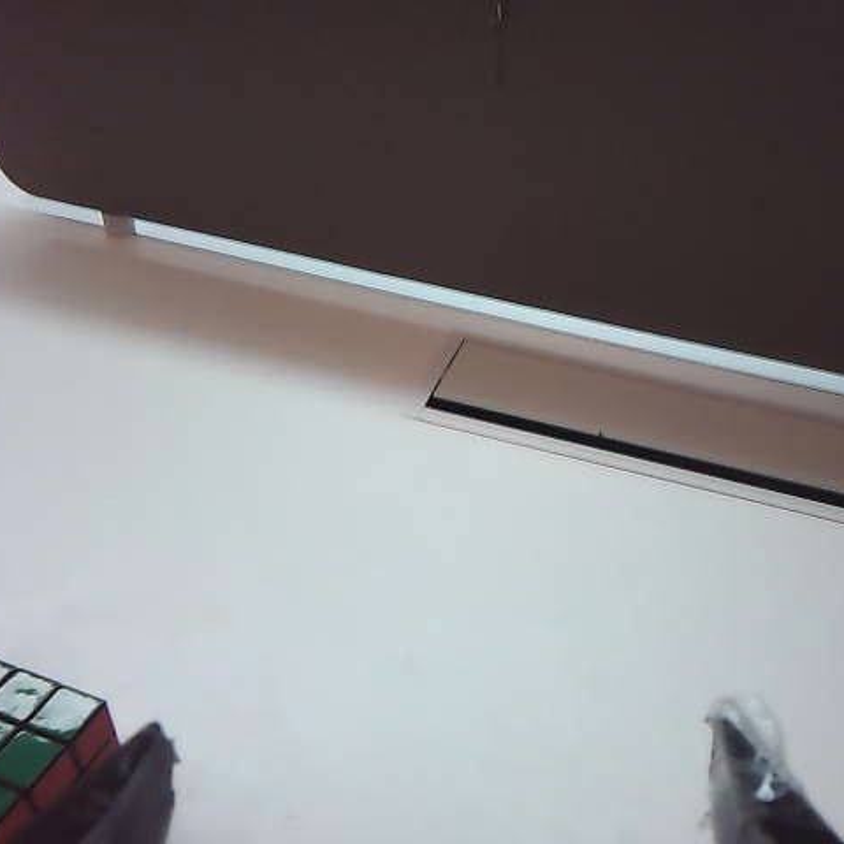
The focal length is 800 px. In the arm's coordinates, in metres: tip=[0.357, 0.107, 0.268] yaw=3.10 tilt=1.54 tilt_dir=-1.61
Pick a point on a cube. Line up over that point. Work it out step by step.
Cube: pixel (11, 758)
Going straight down, the gripper lands: below the picture
Gap right in the picture ≈ -0.145 m
Gap up in the picture ≈ 0.097 m
Picture right, in the arm's axes = (cos(yaw), sin(yaw)) = (cos(3.10), sin(3.10)) = (-0.999, 0.042)
Picture up, in the arm's axes = (-sin(yaw), cos(yaw)) = (-0.042, -0.999)
Move = gap right × picture right + gap up × picture up = -0.145 × (-0.999, 0.042) + 0.097 × (-0.042, -0.999) = (0.141, -0.103) m
Goal = tip + move = (0.357, 0.107) + (0.141, -0.103) = (0.498, 0.004) m
Distance to move = √(0.141² + (-0.103)²) = 0.175 m
Lined up already (within 0.02 m)? 0.175 ≥ 0.02, so no
